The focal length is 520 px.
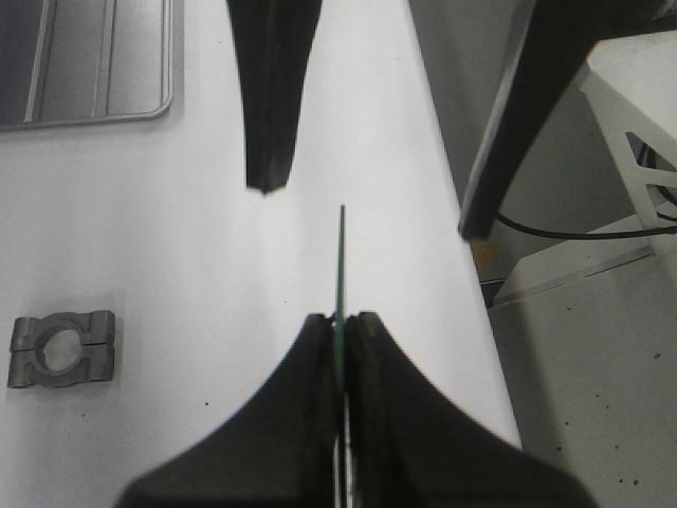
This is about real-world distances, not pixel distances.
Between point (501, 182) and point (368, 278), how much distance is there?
0.189 metres

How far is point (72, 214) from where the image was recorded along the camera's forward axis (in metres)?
0.330

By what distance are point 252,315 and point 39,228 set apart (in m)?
0.146

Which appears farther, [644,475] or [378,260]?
[644,475]

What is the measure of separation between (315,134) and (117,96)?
0.462 feet

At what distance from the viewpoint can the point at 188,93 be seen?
14.57 inches

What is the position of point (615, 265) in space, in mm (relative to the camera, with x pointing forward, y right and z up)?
(630, 332, -42)

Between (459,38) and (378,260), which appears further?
(459,38)

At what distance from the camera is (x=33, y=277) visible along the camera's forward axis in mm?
312

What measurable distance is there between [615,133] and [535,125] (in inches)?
12.98

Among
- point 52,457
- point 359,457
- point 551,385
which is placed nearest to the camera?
point 359,457

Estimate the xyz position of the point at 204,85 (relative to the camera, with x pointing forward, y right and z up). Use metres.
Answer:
(0.374, -0.097, 0.104)

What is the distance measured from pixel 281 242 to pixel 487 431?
0.259 m

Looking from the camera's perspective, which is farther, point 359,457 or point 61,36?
point 61,36

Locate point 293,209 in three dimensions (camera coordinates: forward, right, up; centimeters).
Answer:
(33.5, -3.0, 1.4)

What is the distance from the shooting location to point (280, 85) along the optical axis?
0.133 m

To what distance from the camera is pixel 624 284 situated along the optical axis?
60.9 centimetres

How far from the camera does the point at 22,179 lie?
339mm

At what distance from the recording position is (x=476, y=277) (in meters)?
0.321

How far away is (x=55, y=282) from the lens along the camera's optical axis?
31.1 centimetres

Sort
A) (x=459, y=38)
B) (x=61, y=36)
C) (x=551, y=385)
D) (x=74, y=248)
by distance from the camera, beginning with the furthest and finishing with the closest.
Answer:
(x=459, y=38), (x=551, y=385), (x=61, y=36), (x=74, y=248)

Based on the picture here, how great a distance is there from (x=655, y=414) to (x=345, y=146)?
0.467 meters

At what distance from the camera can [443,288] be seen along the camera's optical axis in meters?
0.314
